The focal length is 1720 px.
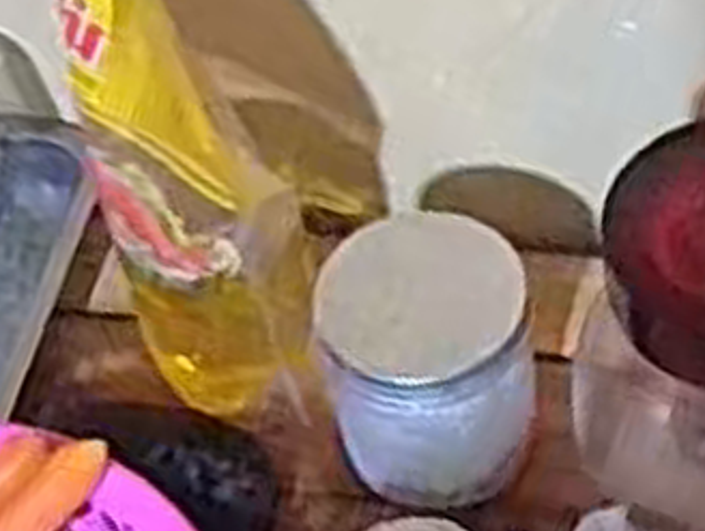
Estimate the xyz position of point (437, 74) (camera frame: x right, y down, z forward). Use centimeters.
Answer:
(4.0, -8.9, 80.4)

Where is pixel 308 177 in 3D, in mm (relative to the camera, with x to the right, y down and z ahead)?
(-22, -45, 894)

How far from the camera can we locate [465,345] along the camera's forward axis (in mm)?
706

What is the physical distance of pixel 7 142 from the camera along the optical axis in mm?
880

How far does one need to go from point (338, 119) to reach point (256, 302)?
0.559ft

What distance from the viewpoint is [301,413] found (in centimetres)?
76.0

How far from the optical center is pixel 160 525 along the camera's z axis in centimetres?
63.8

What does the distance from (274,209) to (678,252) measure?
7.21 inches

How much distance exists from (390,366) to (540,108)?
0.159 metres

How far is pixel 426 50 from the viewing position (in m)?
0.794

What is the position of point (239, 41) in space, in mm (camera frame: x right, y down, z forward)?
(-53, -106, 835)

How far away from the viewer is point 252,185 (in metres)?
0.688

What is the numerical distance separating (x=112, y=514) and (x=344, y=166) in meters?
0.282

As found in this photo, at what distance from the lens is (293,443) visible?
0.769 m

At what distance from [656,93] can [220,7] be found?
0.209 metres

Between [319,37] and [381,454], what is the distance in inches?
8.10

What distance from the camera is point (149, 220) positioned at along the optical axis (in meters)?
0.716

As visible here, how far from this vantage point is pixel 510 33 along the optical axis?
771mm
